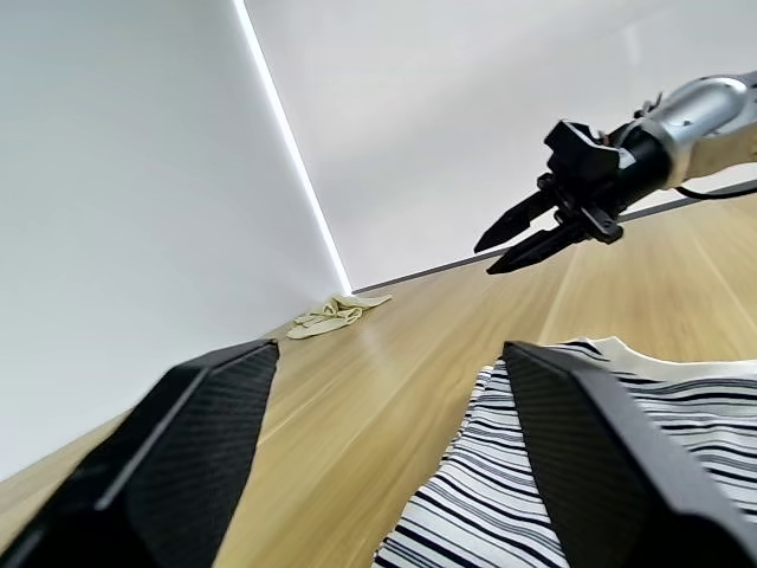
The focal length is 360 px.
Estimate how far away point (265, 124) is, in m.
0.92
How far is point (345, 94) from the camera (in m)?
0.89
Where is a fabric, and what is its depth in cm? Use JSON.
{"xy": [477, 515], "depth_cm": 20.6}
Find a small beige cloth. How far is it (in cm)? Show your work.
Location: (343, 310)
Edge pixels: (292, 326), (384, 295)
Size in the image = √((384 − 292)² + (326 − 295)²) = 97 px
Real size ≈ 22.6 cm
Distance from the camera = focal length × real size ÷ size in the image = 360 × 22.6 ÷ 97 = 83.9 cm
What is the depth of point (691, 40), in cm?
60.5
